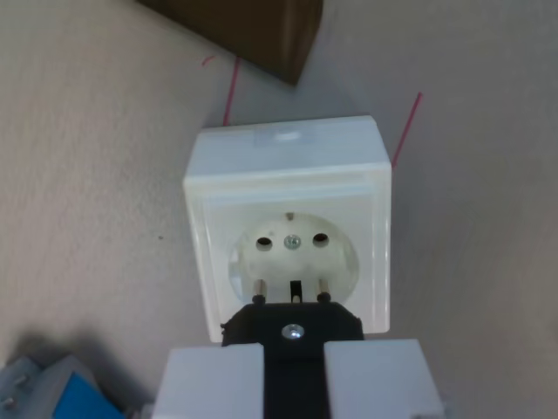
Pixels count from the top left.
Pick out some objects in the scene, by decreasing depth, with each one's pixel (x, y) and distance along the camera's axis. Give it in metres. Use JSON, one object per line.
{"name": "brown block", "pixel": [277, 37], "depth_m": 0.169}
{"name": "white power socket", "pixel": [308, 202], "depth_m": 0.152}

